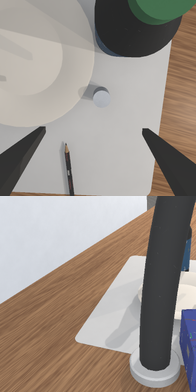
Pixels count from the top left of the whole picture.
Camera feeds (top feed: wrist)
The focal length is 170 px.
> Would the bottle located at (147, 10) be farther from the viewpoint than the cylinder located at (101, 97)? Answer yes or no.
No
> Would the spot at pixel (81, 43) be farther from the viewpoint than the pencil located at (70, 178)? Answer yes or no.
No
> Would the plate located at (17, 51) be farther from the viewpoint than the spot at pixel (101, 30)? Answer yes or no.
Yes
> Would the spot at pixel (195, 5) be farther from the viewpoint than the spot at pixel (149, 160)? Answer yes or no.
No
